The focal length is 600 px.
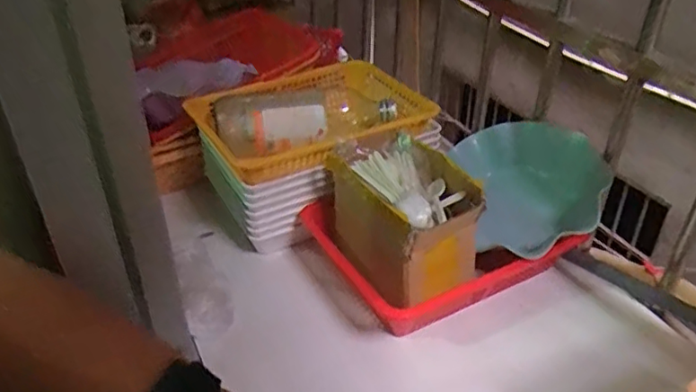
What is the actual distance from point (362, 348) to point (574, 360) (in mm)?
229

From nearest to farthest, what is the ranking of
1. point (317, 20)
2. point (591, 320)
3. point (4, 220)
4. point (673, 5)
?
point (4, 220)
point (673, 5)
point (591, 320)
point (317, 20)

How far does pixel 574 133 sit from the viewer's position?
2.472ft

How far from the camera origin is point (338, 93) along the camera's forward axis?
935mm

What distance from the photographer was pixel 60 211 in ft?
1.687

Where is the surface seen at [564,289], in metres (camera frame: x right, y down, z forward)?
(0.263, 0.113, 0.727)

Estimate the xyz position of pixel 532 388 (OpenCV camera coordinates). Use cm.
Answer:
(18.9, 19.8, 61.6)

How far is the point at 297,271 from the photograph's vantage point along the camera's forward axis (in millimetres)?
779

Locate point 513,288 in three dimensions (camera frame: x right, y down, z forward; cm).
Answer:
(20.1, 11.2, 72.7)

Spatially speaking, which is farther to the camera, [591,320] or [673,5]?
[591,320]

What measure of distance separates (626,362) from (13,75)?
0.626m

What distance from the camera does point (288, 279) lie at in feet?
2.519

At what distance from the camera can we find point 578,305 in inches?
27.87

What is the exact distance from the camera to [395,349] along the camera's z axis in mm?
668

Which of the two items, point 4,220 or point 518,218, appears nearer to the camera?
point 4,220

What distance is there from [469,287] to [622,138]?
26.1 centimetres

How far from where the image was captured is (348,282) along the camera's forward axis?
748mm

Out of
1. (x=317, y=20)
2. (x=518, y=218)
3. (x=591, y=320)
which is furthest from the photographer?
(x=317, y=20)

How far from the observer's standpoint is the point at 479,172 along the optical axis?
83.1 centimetres

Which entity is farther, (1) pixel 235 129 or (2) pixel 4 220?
(1) pixel 235 129

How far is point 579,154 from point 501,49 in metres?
0.301

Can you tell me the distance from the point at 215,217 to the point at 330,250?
320mm

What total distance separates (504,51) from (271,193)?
0.493m
